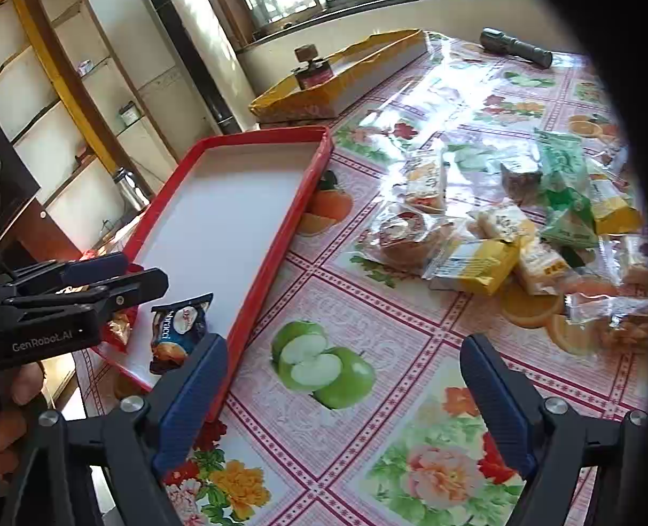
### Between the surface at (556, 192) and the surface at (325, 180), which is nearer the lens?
the surface at (556, 192)

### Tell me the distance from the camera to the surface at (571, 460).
roughly 47 millimetres

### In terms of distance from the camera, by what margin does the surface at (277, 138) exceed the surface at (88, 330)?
roughly 242 millimetres

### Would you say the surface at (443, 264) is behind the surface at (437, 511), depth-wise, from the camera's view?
yes

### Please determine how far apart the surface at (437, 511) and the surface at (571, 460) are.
roughly 114 millimetres

